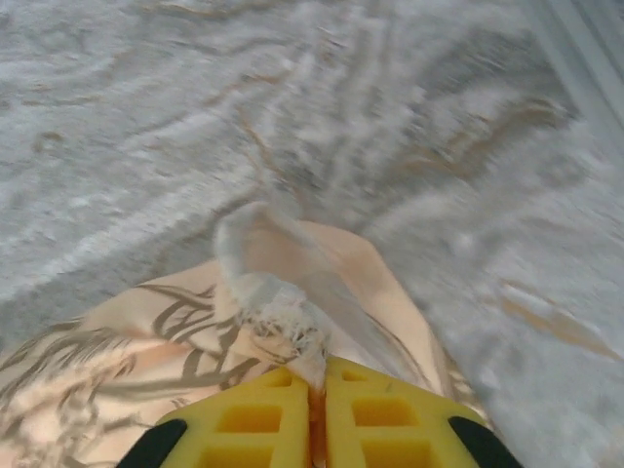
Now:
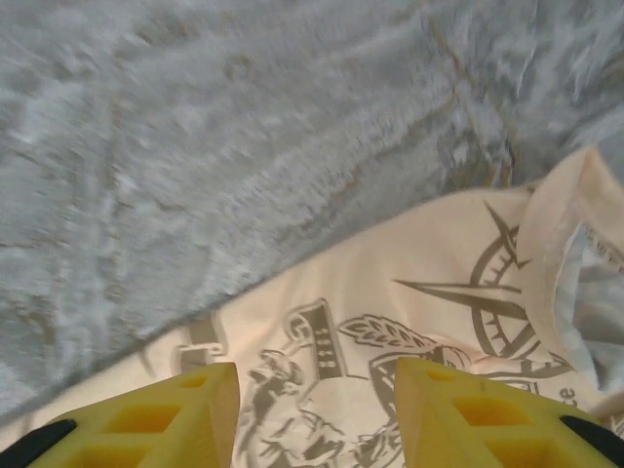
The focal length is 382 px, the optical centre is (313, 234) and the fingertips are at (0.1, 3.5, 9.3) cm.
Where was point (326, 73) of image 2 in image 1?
[136, 153]
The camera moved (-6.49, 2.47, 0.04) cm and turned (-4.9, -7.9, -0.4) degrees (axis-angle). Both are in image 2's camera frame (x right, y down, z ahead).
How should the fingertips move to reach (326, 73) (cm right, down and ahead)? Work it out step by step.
In image 1: (136, 153)
Lens distortion: small
Corrected for the turn = (136, 153) rotated by (4.9, 7.9, 0.4) degrees = (194, 122)
Shift in x = 194 - 326 = -132 px
Pixels from centre = 194 - 313 = -119 px
Depth = (focal length · move right - pixels from centre · move ahead) / shift = (382 · (-6.49) - (-119) · 0.04) / (-132) = (-2479.18 - (-4.76)) / (-132) = -2474.42 / (-132) = 18.7 cm
Right of the camera = (x - centre x) · depth / focal length = (326 - 313) · 18.7 / 382 = 0.6 cm
Down from the camera = (y - centre y) · depth / focal length = (73 - 234) · 18.7 / 382 = -7.9 cm
Offset = (right, down, depth) - fingertips = (0.6, -7.9, 18.7) - (0.1, 3.5, 9.3) = (0.5, -11.4, 9.4) cm
Between the fingers? no
